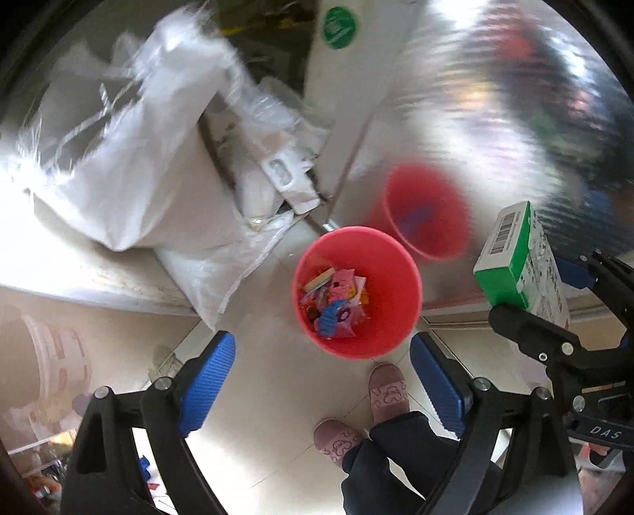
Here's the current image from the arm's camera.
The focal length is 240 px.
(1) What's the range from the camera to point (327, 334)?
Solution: The camera is 19.1 in from point (327, 334).
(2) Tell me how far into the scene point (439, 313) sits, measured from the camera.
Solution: Close to 17.3 in.
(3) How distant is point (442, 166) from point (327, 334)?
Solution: roughly 14.8 in
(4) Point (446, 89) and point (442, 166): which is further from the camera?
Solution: I'd go with point (442, 166).
